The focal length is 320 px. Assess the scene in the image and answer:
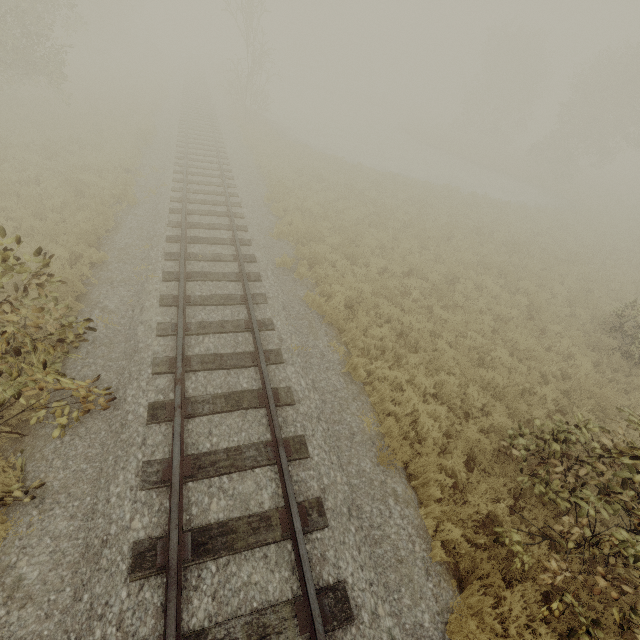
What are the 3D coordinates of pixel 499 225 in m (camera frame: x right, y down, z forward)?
(10.36, -5.45, 18.47)

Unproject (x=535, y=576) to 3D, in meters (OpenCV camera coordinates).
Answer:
(3.28, 3.90, 4.87)

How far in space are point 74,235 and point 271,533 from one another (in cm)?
933

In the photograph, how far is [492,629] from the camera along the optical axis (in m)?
4.32

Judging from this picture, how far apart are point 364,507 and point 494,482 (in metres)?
2.63

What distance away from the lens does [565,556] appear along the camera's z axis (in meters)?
5.12

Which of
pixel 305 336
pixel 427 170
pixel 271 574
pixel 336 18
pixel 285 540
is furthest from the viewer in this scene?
pixel 336 18

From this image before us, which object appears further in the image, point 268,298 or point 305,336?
point 268,298

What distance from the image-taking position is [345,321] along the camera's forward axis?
9.27 meters

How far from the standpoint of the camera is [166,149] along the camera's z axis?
1598 cm

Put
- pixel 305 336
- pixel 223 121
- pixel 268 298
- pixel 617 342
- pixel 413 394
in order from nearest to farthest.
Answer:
1. pixel 413 394
2. pixel 305 336
3. pixel 268 298
4. pixel 617 342
5. pixel 223 121

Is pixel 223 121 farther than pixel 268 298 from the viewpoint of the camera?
Yes

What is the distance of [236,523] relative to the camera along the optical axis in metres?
4.36

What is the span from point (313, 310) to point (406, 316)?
9.10 feet

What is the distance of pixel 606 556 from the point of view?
5.27m

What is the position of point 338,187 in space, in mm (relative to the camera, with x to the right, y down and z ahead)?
(1041, -7453, 18000)

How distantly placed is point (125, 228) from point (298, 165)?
12135 mm

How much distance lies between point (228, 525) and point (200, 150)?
1769cm

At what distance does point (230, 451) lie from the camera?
5078mm

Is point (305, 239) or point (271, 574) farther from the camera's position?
point (305, 239)
